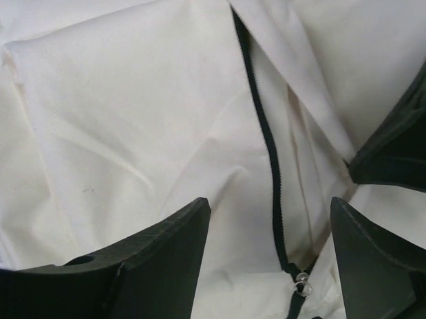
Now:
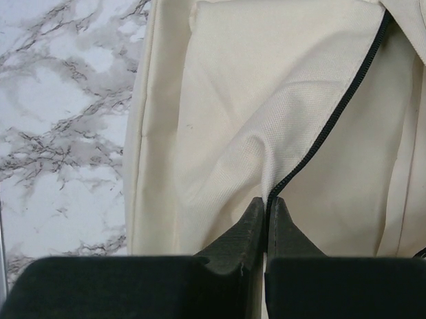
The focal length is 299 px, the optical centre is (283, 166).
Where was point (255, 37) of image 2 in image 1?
[108, 83]
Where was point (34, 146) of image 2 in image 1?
out of view
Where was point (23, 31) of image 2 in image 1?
out of view
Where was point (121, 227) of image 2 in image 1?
hidden
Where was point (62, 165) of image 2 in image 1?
out of view
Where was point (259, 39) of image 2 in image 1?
[113, 84]
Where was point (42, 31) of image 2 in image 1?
out of view
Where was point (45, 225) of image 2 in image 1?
out of view
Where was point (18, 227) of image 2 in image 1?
out of view
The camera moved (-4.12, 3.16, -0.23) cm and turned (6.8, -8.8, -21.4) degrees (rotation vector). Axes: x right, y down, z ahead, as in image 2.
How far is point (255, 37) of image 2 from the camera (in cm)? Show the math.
Same point in image 1: (108, 83)
Lens distortion: small
With the camera's turn undone = (108, 83) rotated by (-6.8, 8.8, 21.4) degrees = (200, 79)
Disparity in x = 200 - 255 = -55 px
Pixels from centre = 200 - 283 = -83 px
Depth = (focal length * move right - pixels from centre * move ahead) / disparity = (299 * (-4.12) - (-83) * (-0.23)) / (-55) = (-1231.88 - 19.09) / (-55) = -1250.97 / (-55) = 22.7 cm
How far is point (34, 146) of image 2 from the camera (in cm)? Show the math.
Same point in image 1: out of view, so can't triangulate
Depth ≈ 35.9 cm
